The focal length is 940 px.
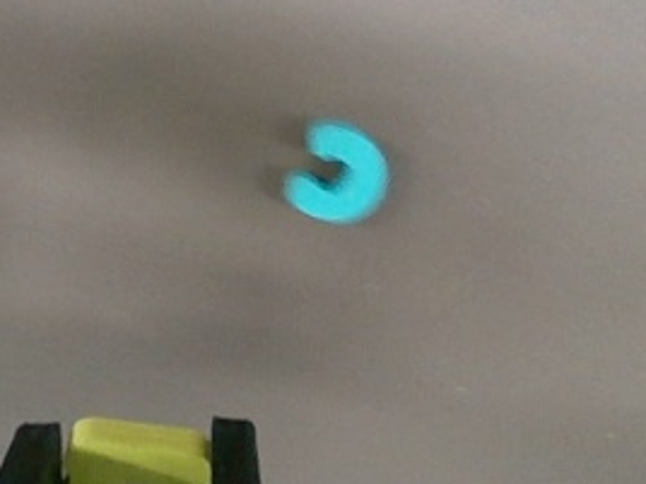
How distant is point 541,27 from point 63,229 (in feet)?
0.427

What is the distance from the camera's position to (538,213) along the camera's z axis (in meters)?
0.250

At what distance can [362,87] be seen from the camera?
0.232 metres

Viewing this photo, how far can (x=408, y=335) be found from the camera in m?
0.261

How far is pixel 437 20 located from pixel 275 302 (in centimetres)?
8.5

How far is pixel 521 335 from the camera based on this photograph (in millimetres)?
264

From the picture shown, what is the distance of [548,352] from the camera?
0.266m

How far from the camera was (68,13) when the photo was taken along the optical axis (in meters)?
0.218

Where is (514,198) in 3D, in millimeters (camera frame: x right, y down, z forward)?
(48, -12, 248)

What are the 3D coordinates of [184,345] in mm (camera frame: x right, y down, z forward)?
(-38, 28, 257)

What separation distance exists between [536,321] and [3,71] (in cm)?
15.4

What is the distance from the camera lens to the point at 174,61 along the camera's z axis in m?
0.225

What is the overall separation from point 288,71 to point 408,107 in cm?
3.1

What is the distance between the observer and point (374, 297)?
256 millimetres

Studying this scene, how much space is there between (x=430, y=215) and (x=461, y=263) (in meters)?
0.016

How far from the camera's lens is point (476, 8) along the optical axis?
0.227m

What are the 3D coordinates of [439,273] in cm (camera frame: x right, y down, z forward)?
(3.0, 0.7, 25.4)

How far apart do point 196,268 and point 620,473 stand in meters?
0.133
